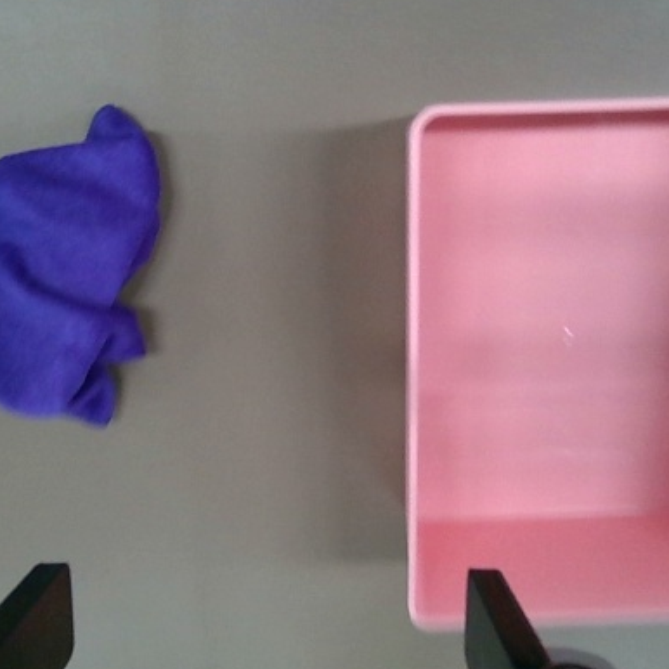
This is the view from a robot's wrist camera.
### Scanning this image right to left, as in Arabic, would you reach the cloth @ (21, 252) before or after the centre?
After.

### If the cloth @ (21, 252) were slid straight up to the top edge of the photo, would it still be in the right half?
No.

